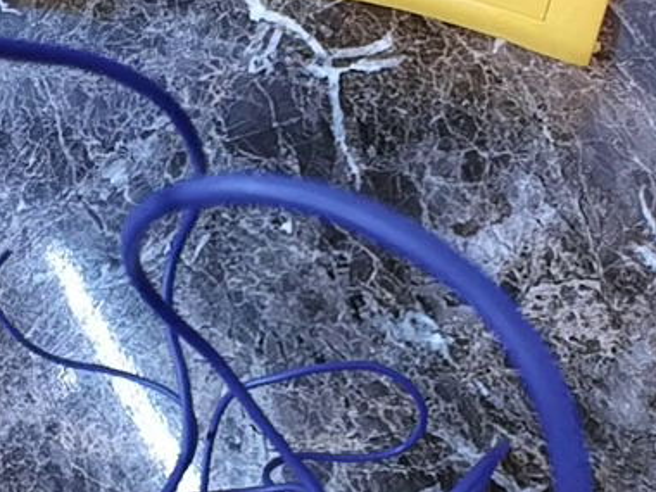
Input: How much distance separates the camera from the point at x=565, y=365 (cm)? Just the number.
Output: 15.5
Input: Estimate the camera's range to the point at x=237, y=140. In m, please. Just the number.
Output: 0.206
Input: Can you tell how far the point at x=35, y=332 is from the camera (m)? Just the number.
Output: 0.211
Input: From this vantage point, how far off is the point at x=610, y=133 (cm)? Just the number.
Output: 16.9
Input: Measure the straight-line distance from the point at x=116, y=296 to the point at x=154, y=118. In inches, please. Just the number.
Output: 2.8
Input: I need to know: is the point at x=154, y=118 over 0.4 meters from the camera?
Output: No.
